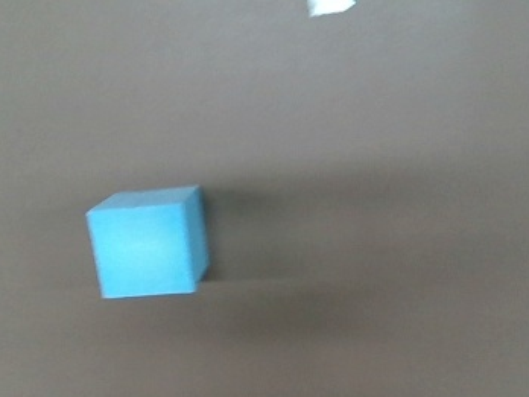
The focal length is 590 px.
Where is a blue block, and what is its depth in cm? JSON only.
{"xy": [148, 238], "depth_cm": 37.5}
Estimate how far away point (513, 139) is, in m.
0.40
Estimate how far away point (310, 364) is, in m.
0.46
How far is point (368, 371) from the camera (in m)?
0.46
